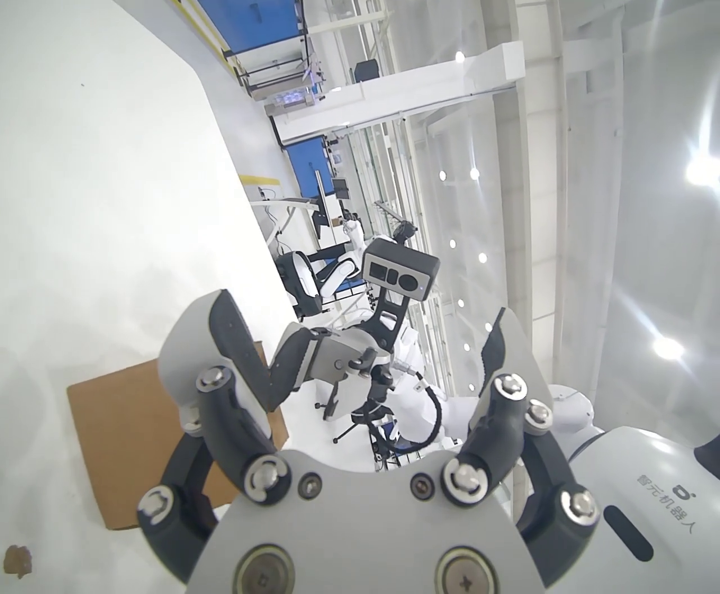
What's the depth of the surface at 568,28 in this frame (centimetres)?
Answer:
I'd estimate 303.2 cm.
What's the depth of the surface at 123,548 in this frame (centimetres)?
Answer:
I'd estimate 13.1 cm.
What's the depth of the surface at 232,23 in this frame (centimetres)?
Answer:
I'd estimate 269.2 cm.
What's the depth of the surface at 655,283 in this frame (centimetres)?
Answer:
I'd estimate 307.7 cm.
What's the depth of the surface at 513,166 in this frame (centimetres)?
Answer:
I'd estimate 432.1 cm.
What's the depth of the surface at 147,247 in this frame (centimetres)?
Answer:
I'd estimate 22.9 cm.
